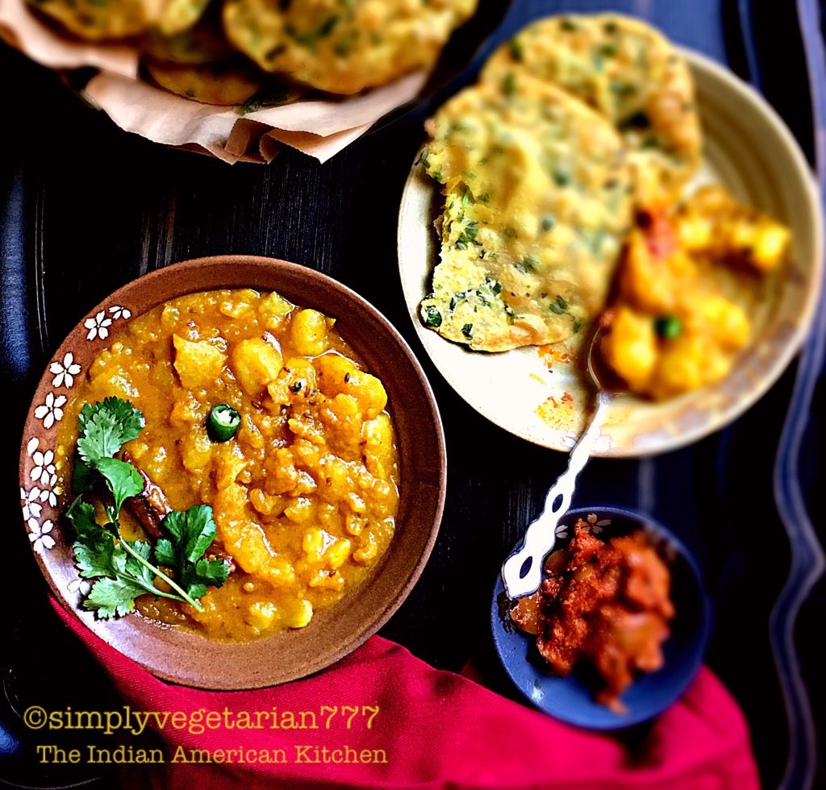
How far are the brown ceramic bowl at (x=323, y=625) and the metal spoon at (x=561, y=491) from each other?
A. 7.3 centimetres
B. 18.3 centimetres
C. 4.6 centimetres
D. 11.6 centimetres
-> D
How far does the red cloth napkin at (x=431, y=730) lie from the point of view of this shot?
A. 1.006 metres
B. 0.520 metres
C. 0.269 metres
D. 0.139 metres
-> B
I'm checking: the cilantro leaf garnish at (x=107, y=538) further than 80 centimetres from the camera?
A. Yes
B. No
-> B
